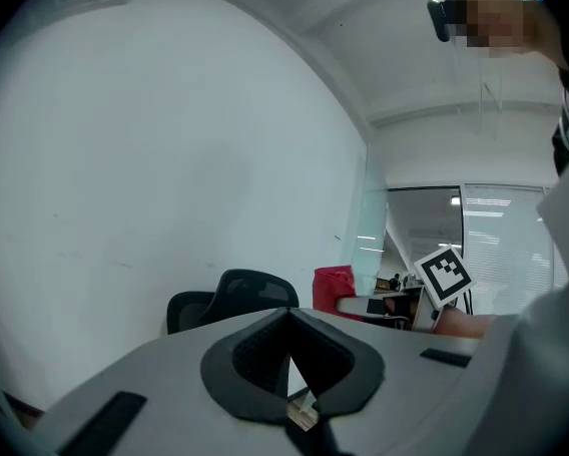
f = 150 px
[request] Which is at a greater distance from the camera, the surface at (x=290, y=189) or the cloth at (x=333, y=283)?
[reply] surface at (x=290, y=189)
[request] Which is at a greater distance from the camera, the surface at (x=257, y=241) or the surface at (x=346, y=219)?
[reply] surface at (x=346, y=219)
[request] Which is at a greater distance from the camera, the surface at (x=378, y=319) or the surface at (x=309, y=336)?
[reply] surface at (x=378, y=319)
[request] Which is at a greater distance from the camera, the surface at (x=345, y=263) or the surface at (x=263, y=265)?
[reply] surface at (x=345, y=263)
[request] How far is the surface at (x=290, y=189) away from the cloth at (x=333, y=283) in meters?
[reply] 0.598
